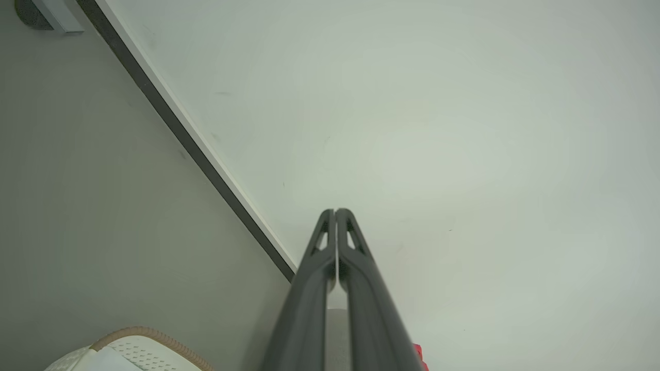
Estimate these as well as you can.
Point (265,214) has a depth from the camera of 0.782 metres.
Point (77,340) has a depth from the camera of 0.363 metres.
Point (152,298) has a depth from the camera of 0.487 metres.
